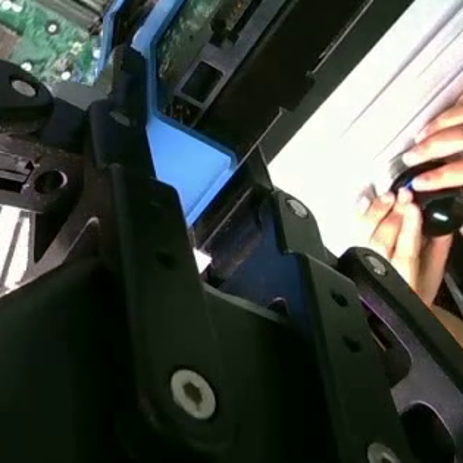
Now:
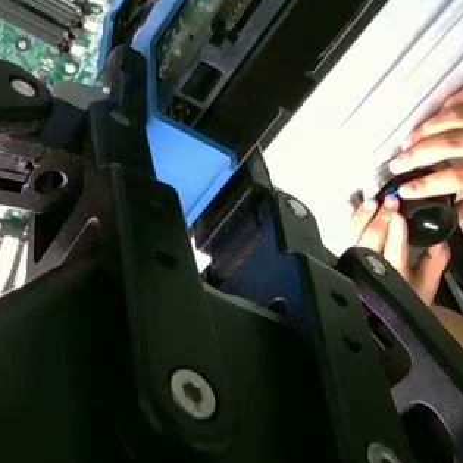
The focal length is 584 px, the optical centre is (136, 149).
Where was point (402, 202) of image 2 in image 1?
[415, 193]
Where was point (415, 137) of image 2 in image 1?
[429, 130]
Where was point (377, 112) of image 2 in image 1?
[393, 104]
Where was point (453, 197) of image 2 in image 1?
out of view
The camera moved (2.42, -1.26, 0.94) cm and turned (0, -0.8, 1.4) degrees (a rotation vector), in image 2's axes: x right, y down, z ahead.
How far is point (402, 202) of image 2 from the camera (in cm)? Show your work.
Same point in image 1: (415, 193)
Lens distortion: small
With the camera's turn undone = (415, 193) rotated by (0, 0.8, -1.4) degrees = (426, 186)
Disparity in x = 426 - 402 = 24 px
Pixels from centre = 426 - 136 = 290 px
Depth = (focal length * move right - pixels from centre * move ahead) / disparity = (584 * 2.42 - 290 * 0.94) / 24 = (1413.28 - 272.6) / 24 = 1140.68 / 24 = 47.5 cm
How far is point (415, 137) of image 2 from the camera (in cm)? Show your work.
Same point in image 1: (429, 130)
Lens distortion: small
With the camera's turn undone = (429, 130) rotated by (0, 0.8, -1.4) degrees = (439, 123)
Disparity in x = 439 - 415 = 24 px
Pixels from centre = 439 - 136 = 303 px
Depth = (focal length * move right - pixels from centre * move ahead) / disparity = (584 * 2.42 - 303 * 0.94) / 24 = (1413.28 - 284.82) / 24 = 1128.46 / 24 = 47.0 cm
